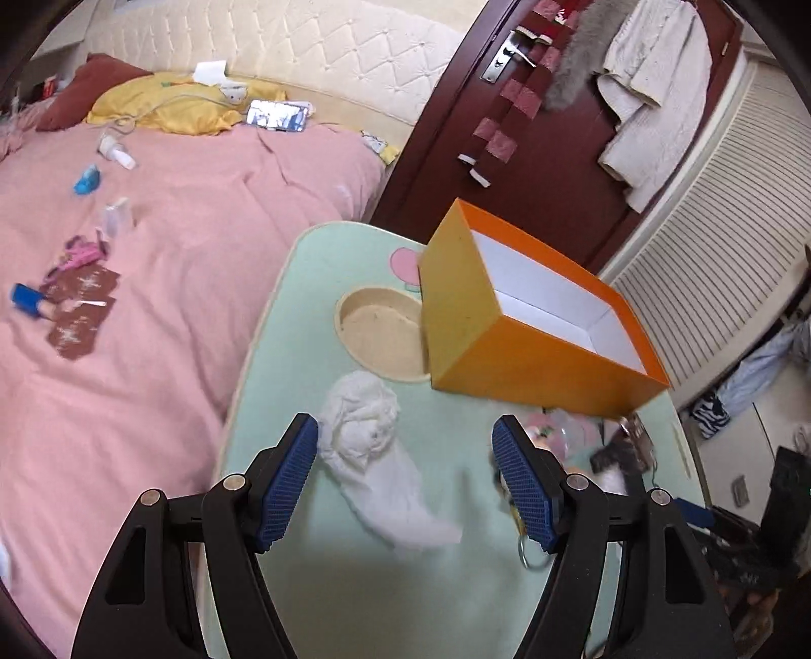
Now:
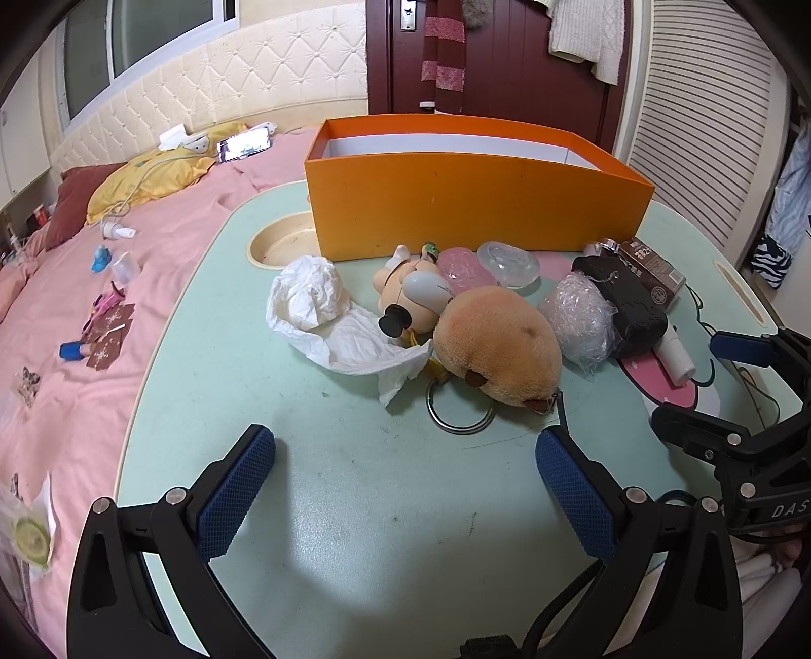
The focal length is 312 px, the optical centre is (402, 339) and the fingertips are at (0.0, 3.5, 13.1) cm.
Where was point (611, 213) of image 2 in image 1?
[631, 394]
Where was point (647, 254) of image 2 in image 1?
[641, 432]
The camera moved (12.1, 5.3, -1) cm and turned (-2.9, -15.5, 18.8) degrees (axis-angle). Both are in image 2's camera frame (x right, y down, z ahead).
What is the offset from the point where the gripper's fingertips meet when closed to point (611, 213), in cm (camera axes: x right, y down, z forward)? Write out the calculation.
Same point in image 1: (631, 394)
Lens distortion: too large to triangulate
Depth by eye ~ 16.2 cm
Right of the camera ~ 14.0 cm
Down from the camera ~ -8.5 cm
Offset = (right, down, depth) - fingertips = (14.0, -8.5, 16.2) - (0.0, 3.5, 13.1) = (14.0, -12.0, 3.1) cm
Would the fingertips close on that exact spot? no
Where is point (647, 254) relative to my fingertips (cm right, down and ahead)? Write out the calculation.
Same point in image 1: (641, 432)
Lens distortion: too large to triangulate
Depth by eye ~ 16.5 cm
Right of the camera ~ 17.4 cm
Down from the camera ~ -6.1 cm
Offset = (right, down, depth) - fingertips = (17.4, -6.1, 16.5) - (0.0, 3.5, 13.1) = (17.4, -9.6, 3.4) cm
Would the fingertips close on that exact spot? no
